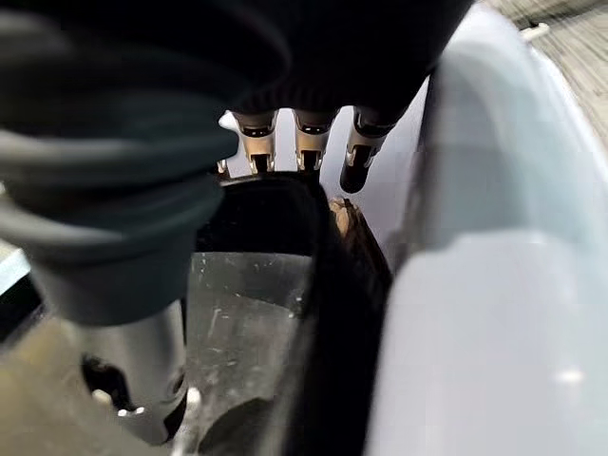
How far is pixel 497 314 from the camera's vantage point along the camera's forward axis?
0.062m

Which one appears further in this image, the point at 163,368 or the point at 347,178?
the point at 347,178

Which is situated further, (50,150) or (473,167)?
(473,167)

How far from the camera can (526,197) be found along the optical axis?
0.076 metres

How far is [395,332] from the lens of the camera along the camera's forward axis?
6.7 centimetres

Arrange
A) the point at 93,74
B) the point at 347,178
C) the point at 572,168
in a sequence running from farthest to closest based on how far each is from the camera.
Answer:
the point at 347,178
the point at 572,168
the point at 93,74

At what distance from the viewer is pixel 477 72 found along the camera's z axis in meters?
0.105

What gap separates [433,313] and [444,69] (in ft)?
0.306

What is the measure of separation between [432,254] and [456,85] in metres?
0.069

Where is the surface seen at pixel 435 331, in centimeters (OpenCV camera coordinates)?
(3.0, 1.8, 6.1)

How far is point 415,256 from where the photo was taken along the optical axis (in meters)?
0.073

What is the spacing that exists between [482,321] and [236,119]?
109mm

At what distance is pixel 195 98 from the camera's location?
2.09 inches

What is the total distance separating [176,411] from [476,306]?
0.281ft

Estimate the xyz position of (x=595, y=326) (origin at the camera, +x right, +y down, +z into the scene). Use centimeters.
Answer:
(6.3, 1.7, 6.1)

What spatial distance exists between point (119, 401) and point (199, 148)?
69mm

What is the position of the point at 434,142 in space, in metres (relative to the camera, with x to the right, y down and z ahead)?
(0.043, -0.030, 0.090)

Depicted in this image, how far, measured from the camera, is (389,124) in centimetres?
10.9

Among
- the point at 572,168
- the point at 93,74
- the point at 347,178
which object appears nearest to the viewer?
the point at 93,74

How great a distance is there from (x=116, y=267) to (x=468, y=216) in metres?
0.078

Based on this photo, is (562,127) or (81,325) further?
(562,127)

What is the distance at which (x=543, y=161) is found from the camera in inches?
3.31

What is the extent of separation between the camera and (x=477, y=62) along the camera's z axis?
0.354 feet
